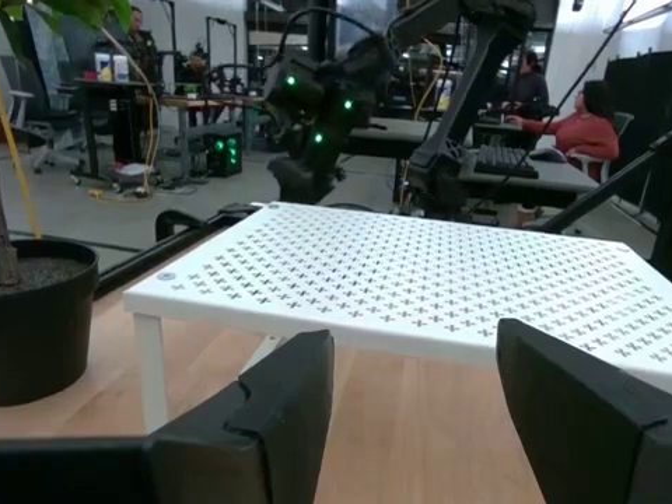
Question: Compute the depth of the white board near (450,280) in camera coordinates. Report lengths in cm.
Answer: 28.0 cm or so.

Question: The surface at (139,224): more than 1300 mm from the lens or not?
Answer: Yes

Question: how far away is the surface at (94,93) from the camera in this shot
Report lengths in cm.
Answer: About 349.5 cm from the camera.

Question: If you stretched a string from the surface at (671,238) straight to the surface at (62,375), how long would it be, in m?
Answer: I'd say 0.805 m.

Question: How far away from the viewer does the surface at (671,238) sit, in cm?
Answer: About 66.5 cm.

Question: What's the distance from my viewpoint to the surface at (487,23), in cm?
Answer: I'd estimate 64.5 cm.

